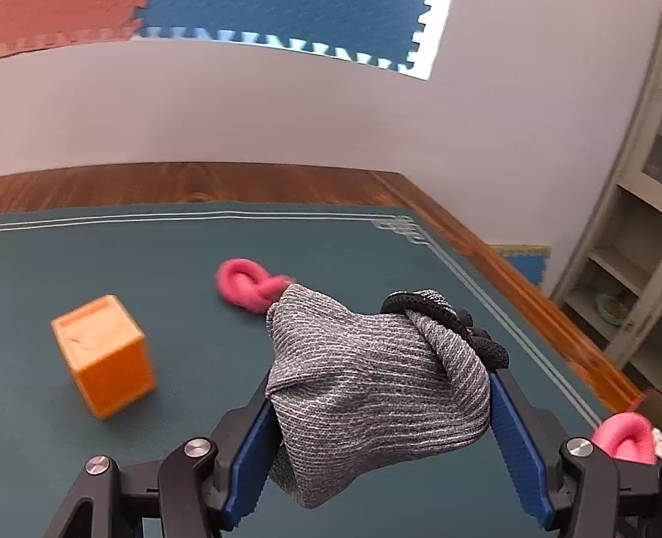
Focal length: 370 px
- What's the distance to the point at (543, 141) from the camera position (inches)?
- 34.7 in
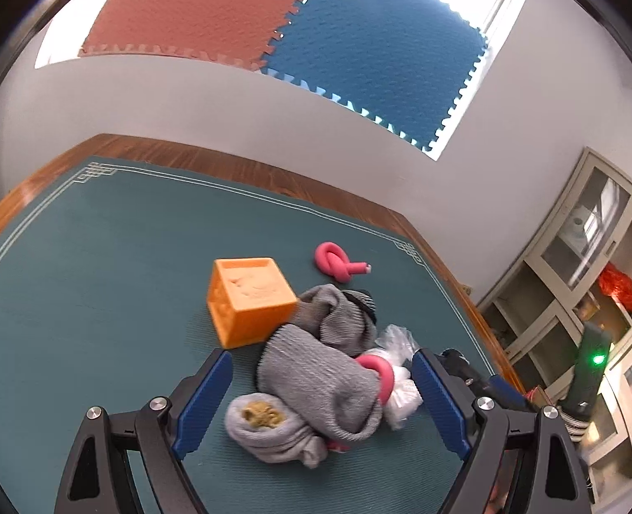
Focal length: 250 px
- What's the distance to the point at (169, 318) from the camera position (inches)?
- 7.4 in
